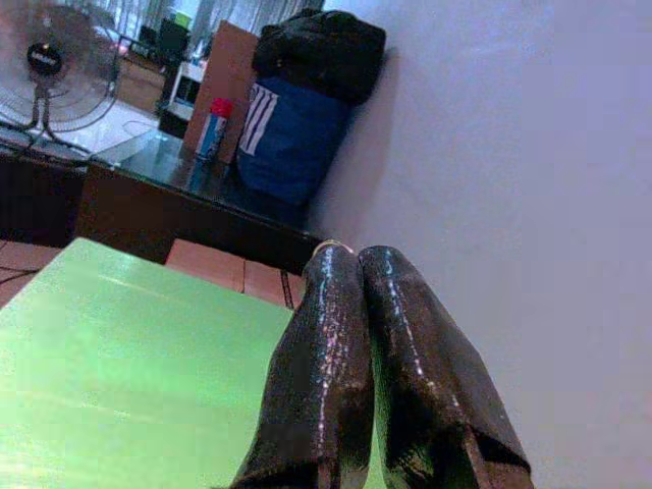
pixel x=272, y=134 distance to camera: 1032 mm
pixel x=531, y=140 ↔ pixel x=178, y=306 distance: 451 mm
larger camera distance pixel x=630, y=240 or pixel x=531, y=140: pixel x=531, y=140
